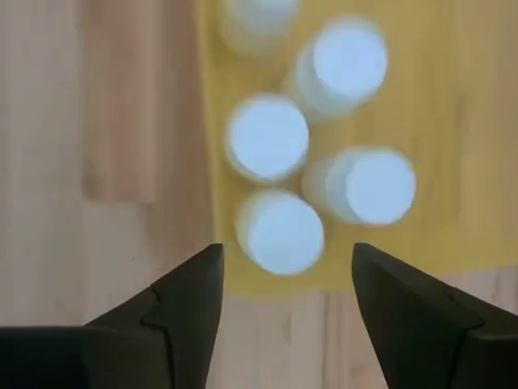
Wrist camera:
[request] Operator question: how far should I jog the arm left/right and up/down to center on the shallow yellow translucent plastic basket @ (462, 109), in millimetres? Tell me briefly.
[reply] Just 137 mm right and 26 mm up.
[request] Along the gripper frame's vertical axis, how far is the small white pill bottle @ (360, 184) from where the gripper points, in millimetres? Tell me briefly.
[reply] It's 2 mm up.
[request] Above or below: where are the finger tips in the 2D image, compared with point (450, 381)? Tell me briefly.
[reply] In the 2D image, the finger tips are above point (450, 381).
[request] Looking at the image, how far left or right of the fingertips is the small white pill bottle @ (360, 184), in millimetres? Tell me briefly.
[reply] Approximately 40 mm right.
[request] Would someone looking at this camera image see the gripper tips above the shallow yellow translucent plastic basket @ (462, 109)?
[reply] No.
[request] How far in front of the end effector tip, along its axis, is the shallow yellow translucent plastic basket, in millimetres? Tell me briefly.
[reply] The shallow yellow translucent plastic basket is 161 mm ahead.
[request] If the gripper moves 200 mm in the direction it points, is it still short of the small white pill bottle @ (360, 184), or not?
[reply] No
